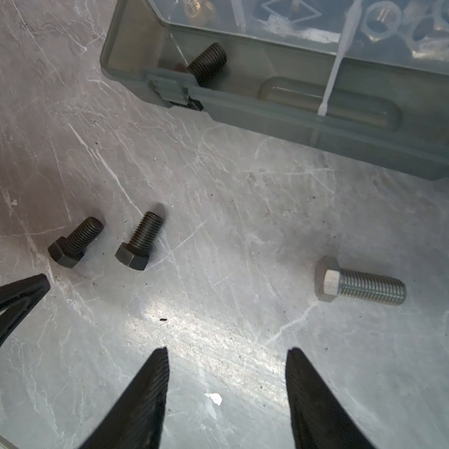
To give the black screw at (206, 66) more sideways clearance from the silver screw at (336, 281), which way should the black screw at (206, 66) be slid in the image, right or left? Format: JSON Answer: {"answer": "left"}
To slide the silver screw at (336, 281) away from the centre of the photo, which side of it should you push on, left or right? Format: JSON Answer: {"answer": "left"}
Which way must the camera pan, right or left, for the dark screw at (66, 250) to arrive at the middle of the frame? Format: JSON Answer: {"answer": "left"}
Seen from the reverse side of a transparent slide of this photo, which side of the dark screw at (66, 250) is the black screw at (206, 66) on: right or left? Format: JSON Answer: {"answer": "left"}
